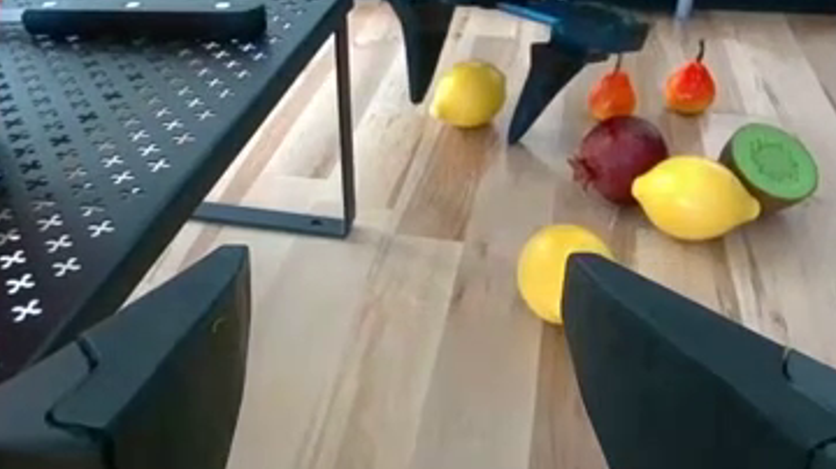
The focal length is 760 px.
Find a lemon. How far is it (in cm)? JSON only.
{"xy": [695, 198], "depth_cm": 37.6}
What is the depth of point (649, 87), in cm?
54.4
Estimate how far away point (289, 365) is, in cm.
33.4
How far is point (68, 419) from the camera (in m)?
0.060
